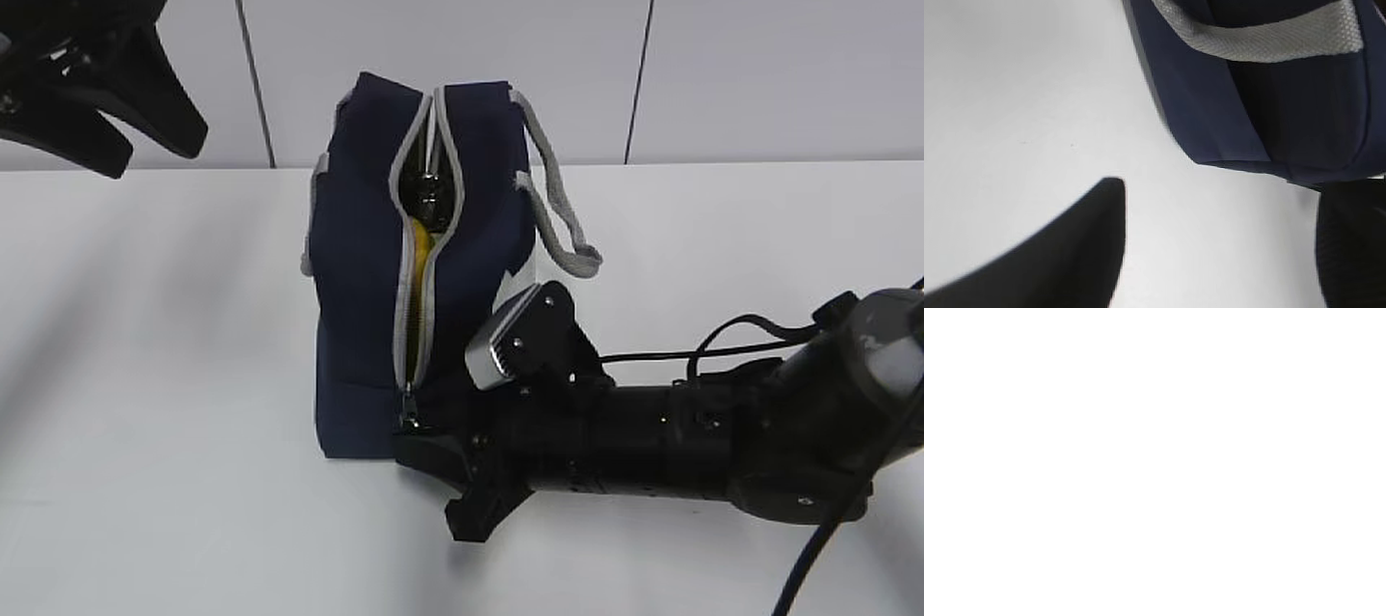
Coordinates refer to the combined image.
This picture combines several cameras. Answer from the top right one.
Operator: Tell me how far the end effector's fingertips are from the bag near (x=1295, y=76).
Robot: 3.7 inches
